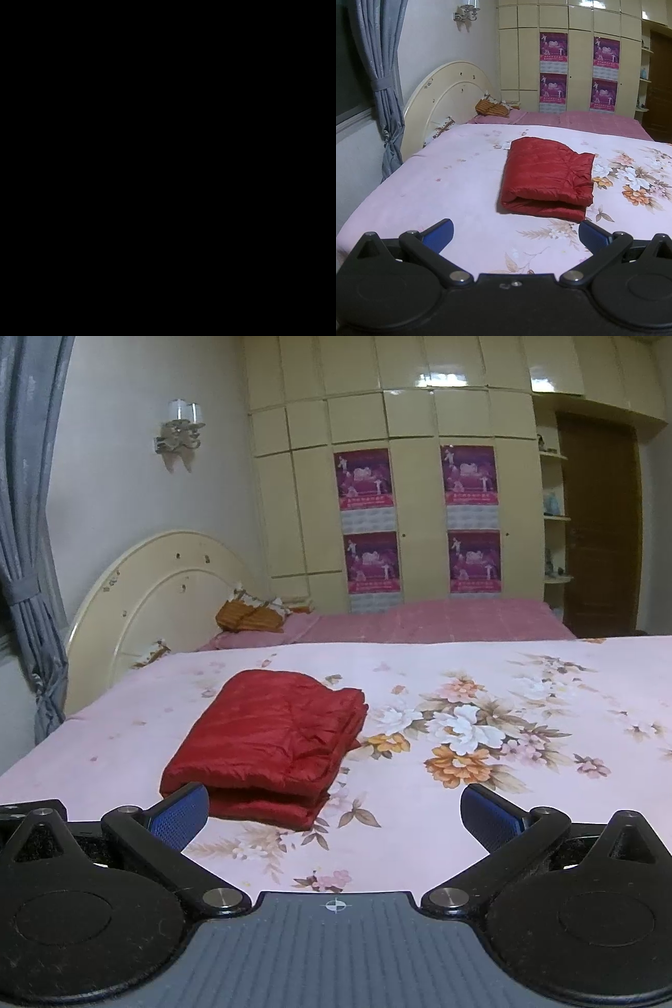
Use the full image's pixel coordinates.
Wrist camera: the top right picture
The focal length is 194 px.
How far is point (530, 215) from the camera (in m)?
0.45
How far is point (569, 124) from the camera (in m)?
1.81
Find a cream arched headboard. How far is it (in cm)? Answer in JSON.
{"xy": [446, 98], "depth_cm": 139.0}
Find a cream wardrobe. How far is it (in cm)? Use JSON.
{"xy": [581, 51], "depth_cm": 211.9}
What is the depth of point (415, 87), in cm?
110.4
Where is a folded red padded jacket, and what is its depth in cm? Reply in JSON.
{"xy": [546, 178], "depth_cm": 46.5}
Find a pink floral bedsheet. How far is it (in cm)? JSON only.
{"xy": [439, 186], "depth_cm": 54.3}
